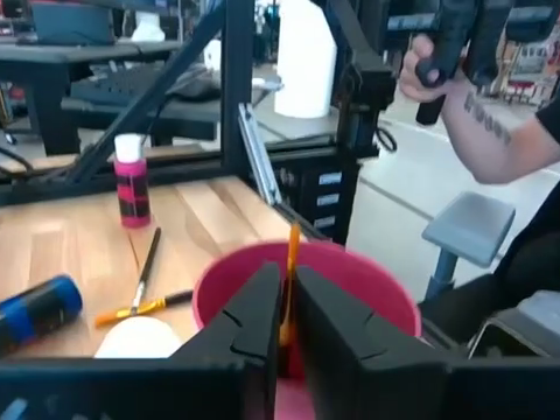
How far away from the viewer does the person located at 498,148 sit? A rough figure will do.
66 cm
Give me the range from the camera to the spot at 47,251. A rough figure will do.
36 cm
Where along the depth axis is the spot at 385,250, counting from the camera? A rough figure will do.
200 cm
The spot at 55,180 is it farther from camera than the spot at 93,44?
nope
